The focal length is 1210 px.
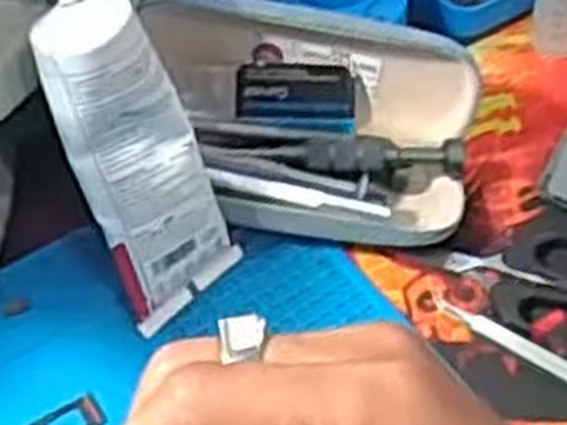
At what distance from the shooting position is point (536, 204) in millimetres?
563

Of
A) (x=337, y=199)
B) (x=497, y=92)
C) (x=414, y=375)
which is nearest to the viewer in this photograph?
(x=414, y=375)

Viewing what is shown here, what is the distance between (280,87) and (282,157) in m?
0.04

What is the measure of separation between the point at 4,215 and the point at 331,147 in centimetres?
14.7

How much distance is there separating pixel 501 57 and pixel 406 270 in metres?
0.15

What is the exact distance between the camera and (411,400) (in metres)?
0.26

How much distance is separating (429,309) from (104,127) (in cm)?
16.5

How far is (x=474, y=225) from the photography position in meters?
0.55

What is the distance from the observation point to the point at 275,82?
0.56 meters

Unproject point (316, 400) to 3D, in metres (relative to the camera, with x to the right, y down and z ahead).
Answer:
(0.007, 0.039, 0.256)

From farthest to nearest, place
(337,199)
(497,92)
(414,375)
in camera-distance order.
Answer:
(497,92)
(337,199)
(414,375)

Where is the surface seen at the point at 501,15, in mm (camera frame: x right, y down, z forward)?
(112, -102, 621)

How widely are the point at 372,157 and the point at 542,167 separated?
89 millimetres

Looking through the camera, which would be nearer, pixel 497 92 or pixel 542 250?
pixel 542 250

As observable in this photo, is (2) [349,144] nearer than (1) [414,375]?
No

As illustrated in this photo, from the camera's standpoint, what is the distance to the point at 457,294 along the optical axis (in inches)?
20.95

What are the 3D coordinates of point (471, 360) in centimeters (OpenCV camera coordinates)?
(8.0, 6.3, 51.4)

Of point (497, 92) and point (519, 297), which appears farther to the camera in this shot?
point (497, 92)

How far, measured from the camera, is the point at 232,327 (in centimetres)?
28.8

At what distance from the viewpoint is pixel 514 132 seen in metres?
0.59

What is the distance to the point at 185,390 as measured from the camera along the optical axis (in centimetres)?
25.8

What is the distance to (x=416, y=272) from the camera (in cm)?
53.9

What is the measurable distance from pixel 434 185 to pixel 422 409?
1.025ft
